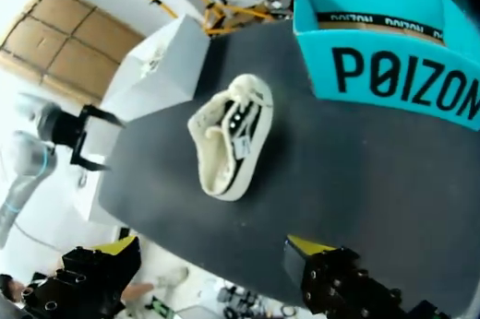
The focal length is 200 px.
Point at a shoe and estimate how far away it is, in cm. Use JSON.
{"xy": [229, 128], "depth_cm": 29.5}
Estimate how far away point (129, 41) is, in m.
1.29
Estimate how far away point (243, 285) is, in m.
0.29
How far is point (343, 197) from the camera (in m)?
0.24
